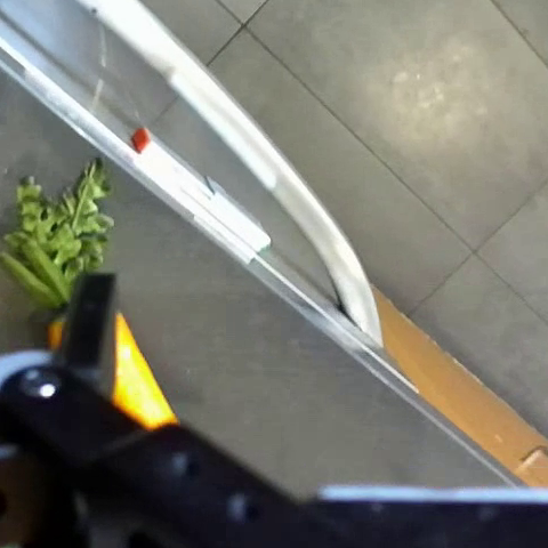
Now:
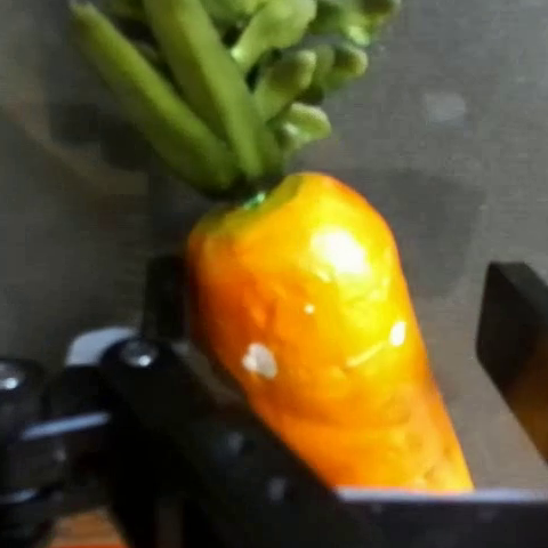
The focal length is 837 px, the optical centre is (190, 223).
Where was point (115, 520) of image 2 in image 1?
on the gripper
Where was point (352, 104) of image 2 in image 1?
hidden
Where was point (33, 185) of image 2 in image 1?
out of view
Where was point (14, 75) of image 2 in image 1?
out of view
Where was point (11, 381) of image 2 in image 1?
on the gripper
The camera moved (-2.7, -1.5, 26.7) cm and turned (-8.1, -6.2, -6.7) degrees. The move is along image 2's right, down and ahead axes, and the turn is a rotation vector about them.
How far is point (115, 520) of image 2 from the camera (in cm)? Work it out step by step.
Same point in image 1: it moves with the camera, so can't triangulate
Depth by eye ~ 12.2 cm
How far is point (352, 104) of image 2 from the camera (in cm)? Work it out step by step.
Same point in image 1: hidden, so can't triangulate
Depth by eye ~ 16.7 cm
